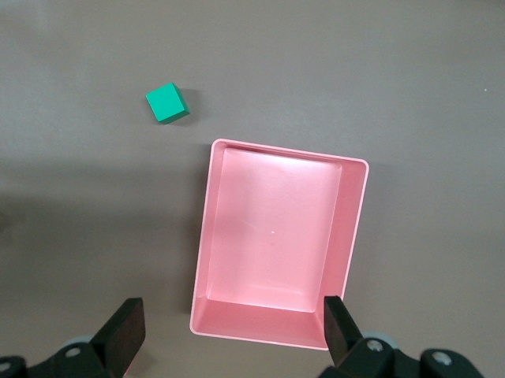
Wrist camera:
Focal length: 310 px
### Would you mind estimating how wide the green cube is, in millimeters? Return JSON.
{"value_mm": 54}

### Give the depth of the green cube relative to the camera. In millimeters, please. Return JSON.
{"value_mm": 497}

